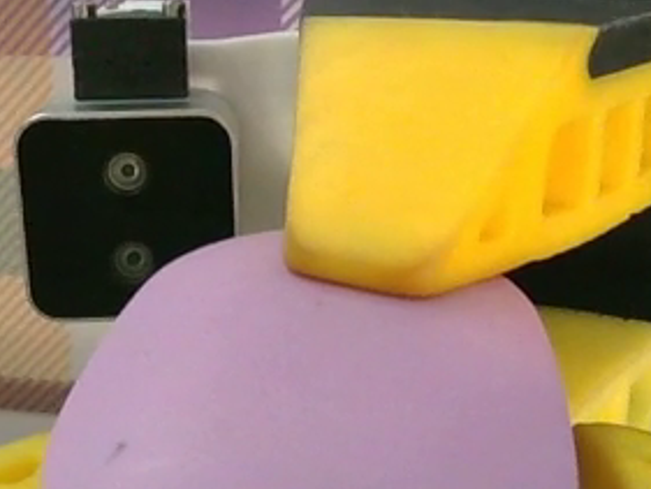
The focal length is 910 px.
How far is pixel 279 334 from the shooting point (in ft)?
0.26

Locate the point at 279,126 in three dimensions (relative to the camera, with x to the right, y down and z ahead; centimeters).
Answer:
(-0.9, -2.4, 18.2)

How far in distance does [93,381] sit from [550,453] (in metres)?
0.04

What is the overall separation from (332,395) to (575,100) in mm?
44

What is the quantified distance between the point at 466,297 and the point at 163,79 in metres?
0.10

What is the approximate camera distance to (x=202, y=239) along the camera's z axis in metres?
0.18

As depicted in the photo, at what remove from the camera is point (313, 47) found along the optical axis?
0.329ft

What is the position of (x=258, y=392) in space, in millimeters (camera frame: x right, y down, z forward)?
(-5, 11, 72)

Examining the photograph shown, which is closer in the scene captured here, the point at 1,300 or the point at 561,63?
the point at 561,63

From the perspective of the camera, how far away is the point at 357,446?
0.07m

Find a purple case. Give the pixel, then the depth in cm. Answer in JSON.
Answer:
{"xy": [300, 455], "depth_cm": 6.6}

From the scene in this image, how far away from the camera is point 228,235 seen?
0.577ft

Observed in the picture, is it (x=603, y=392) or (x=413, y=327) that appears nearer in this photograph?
(x=413, y=327)

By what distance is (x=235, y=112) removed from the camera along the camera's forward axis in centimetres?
18.2

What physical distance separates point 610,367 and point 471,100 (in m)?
0.05

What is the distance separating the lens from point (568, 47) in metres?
0.09

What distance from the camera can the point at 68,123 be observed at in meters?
0.17

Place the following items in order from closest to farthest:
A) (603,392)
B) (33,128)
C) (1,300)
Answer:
(603,392) → (33,128) → (1,300)
